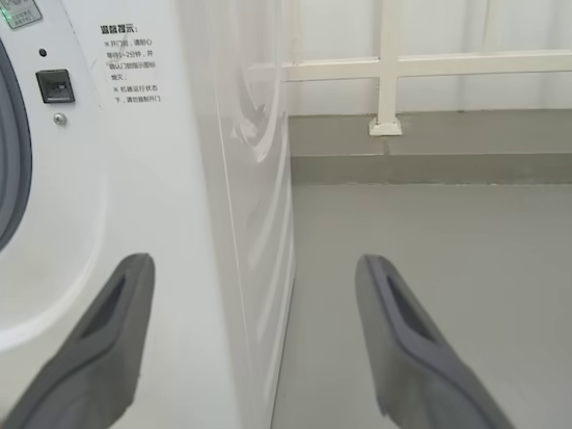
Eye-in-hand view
Estimate, in the real 3D scene, the distance from the spot at (406, 90) to the white railing at (561, 62).
Answer: 0.310 metres
depth of the white railing at (561, 62)
Answer: 1.022 metres
How far away from the viewer does the spot at (227, 169) sit?
Answer: 0.366 metres
Distance from the spot at (26, 329) to the spot at (173, 353)?
Answer: 0.134 metres
Check: the spot at (117, 336) nearer than 0.2 metres to camera? Reply YES or NO.
Answer: YES
